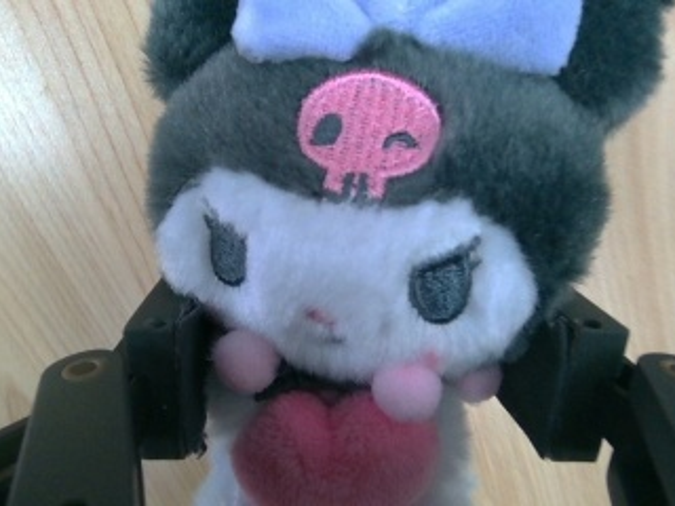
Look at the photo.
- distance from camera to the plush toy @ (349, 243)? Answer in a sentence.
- The plush toy @ (349, 243) sits about 6.6 centimeters away.
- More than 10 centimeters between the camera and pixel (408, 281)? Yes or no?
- no
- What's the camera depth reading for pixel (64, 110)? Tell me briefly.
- Estimated at 12.9 centimeters.
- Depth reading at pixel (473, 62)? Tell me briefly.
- Around 6.2 centimeters.
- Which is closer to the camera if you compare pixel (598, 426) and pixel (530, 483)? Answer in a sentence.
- Pretty sure it's pixel (598, 426).
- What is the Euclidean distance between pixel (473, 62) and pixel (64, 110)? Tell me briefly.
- Best guess: 12.0 centimeters.
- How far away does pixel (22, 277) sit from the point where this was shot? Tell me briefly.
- Roughly 13.7 centimeters.
